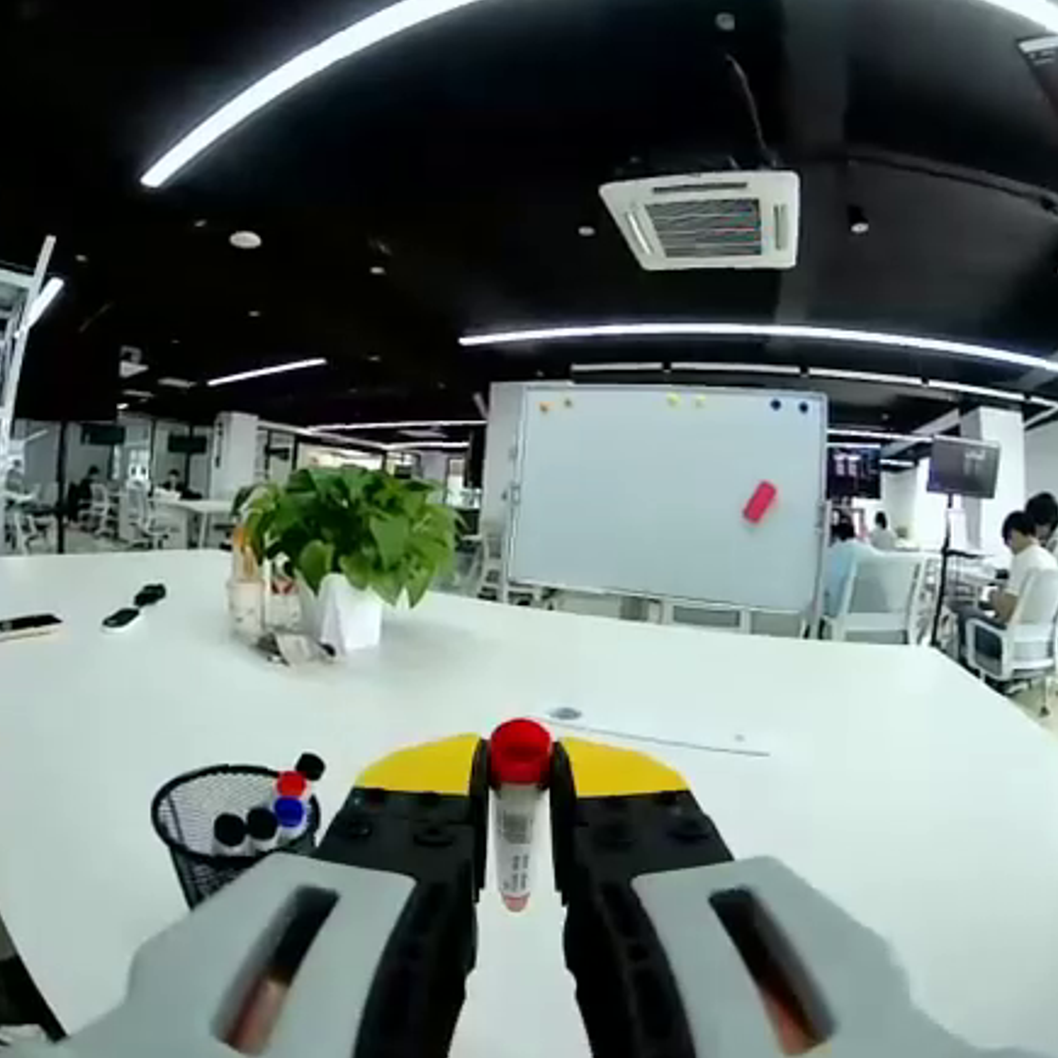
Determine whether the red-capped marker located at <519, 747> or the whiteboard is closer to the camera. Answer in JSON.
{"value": "red-capped marker"}

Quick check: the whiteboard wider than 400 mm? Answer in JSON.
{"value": true}

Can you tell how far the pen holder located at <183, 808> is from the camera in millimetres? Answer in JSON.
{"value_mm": 199}

